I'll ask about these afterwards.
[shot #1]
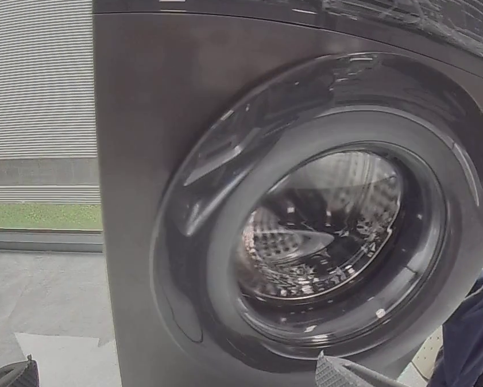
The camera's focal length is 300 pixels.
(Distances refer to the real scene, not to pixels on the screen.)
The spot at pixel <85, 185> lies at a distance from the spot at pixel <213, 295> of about 0.888m.
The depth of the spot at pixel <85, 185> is 1.021m.
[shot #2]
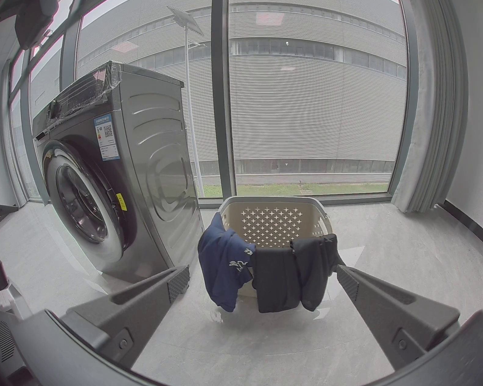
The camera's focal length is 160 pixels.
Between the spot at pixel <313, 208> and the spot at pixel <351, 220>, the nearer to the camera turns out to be the spot at pixel <313, 208>.
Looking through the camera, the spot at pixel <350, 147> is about 1.021m away.
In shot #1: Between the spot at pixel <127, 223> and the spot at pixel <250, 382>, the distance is 0.306m.
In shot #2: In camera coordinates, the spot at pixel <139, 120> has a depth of 0.376m.
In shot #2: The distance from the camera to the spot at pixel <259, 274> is 0.437m.
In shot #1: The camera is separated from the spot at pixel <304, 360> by 0.423m.
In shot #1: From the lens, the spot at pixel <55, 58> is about 0.826m away.
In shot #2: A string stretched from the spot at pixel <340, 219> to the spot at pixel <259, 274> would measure 0.844m.
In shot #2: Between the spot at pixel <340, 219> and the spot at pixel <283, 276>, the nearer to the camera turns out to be the spot at pixel <283, 276>.
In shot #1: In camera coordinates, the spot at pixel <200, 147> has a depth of 0.261m.
